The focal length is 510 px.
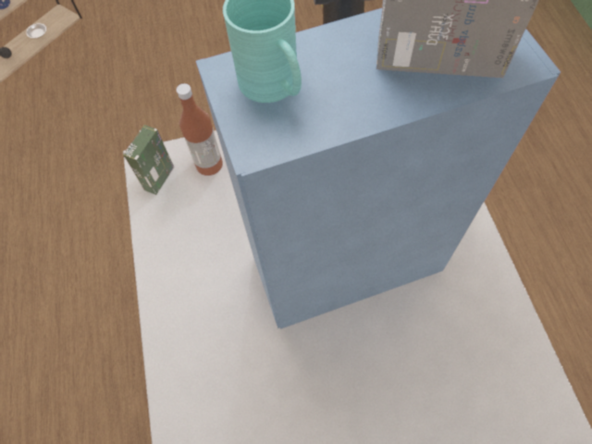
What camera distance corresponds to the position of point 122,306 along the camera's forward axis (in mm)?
1914

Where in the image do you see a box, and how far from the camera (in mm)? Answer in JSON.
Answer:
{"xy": [149, 159], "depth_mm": 1263}

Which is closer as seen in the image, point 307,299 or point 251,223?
point 251,223

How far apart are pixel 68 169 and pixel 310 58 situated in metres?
1.84

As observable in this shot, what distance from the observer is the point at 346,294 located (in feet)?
3.69

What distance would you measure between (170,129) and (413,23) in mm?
1853

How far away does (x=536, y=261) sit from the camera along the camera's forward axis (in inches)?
75.99

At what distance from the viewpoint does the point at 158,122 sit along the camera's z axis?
7.568ft

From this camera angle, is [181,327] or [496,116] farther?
[181,327]

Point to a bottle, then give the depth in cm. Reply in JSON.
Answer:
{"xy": [199, 134], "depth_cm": 122.1}

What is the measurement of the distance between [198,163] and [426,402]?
80.1 centimetres

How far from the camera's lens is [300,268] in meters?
0.90

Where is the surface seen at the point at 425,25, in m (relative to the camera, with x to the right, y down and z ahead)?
(0.149, -0.225, 0.582)

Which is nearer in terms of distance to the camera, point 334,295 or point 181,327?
point 334,295

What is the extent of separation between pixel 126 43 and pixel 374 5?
4.165 feet

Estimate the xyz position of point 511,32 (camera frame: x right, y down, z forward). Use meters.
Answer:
(0.244, -0.215, 0.576)

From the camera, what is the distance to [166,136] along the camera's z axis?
2.27 meters

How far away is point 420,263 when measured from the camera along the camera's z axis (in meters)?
1.11

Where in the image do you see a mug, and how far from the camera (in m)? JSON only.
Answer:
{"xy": [264, 48], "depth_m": 0.557}

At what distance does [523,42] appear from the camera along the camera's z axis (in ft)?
2.18
